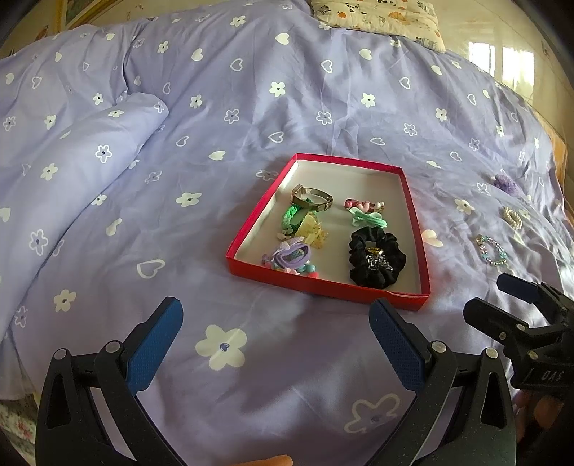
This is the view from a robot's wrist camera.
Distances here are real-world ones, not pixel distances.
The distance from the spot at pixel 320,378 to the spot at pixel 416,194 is 35cm.
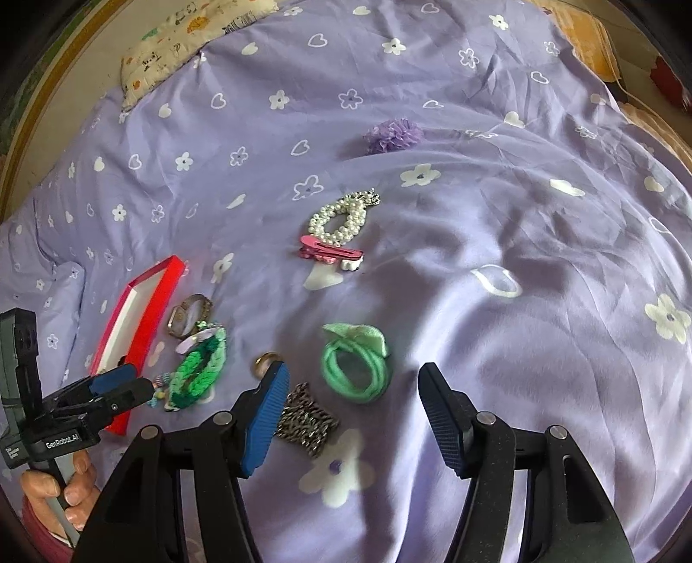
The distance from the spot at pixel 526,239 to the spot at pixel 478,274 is 6cm.
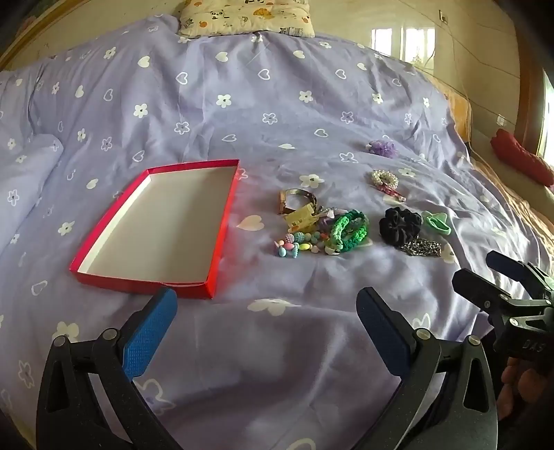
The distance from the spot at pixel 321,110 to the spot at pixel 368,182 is 34cm.
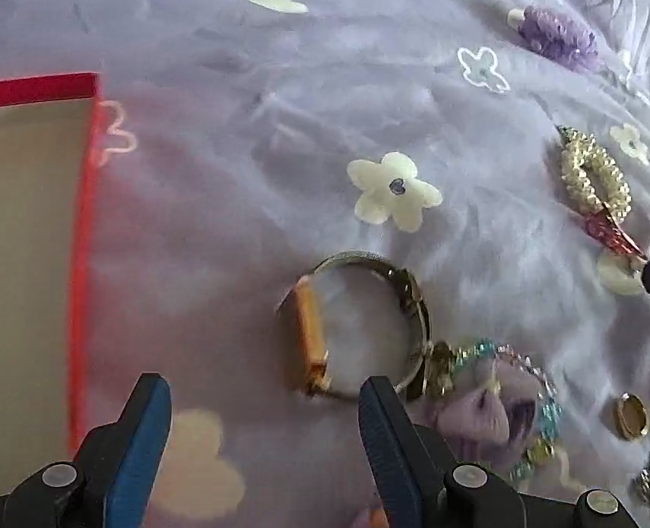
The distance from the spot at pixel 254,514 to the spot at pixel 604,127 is 35cm.
